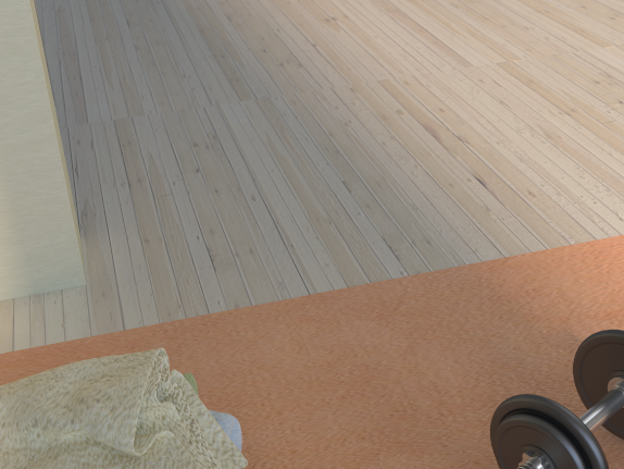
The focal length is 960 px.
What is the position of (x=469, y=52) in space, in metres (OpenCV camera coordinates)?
(0.48, -0.55, 2.93)

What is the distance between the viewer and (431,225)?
198 centimetres

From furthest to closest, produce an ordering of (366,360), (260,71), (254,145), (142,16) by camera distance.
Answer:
(142,16) → (260,71) → (254,145) → (366,360)

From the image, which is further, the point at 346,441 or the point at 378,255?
the point at 378,255

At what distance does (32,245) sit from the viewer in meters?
1.78

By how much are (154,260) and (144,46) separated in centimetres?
144

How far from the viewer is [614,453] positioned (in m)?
1.35

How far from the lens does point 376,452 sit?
1.38m

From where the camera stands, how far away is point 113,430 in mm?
1153

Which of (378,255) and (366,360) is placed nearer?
(366,360)

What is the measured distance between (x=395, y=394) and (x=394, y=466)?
16 cm

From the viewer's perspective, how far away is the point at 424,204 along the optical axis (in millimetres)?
2063

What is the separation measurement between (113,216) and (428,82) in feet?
3.47

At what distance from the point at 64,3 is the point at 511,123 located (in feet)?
6.67

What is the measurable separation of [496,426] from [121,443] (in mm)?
481

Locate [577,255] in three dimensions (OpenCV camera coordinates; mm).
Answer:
(506, 39, 1834)

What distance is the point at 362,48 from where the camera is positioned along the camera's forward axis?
9.91 ft

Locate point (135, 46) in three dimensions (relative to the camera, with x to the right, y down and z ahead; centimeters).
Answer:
(-58, -62, 318)

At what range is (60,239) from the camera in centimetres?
179

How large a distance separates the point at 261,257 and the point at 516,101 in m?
0.99

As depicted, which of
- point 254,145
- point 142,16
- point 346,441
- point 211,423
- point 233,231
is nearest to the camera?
point 211,423

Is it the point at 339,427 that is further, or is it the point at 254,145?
the point at 254,145

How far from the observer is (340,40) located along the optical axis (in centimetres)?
310
